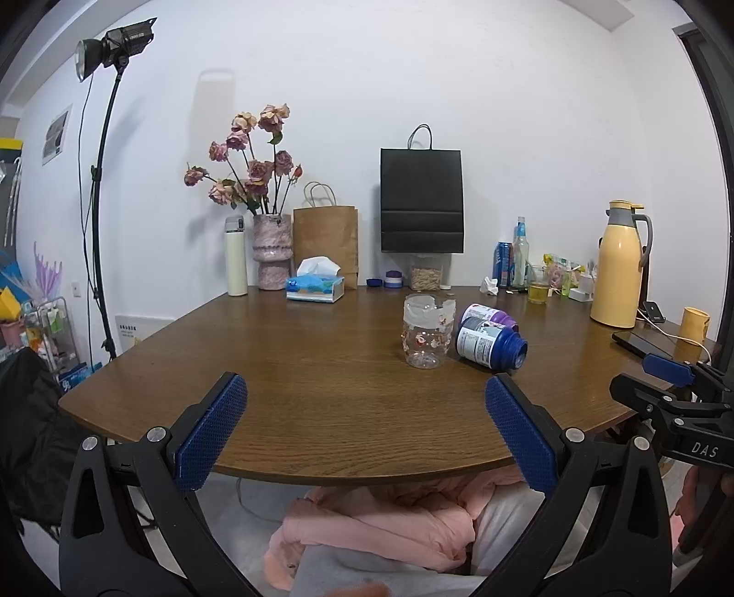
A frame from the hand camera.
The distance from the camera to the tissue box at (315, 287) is 28.0 in.
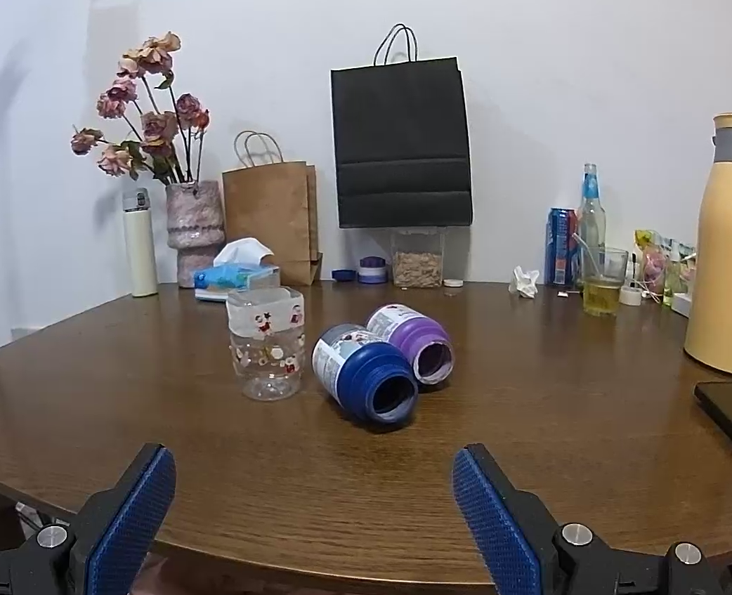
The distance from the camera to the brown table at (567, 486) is 9.3 in.
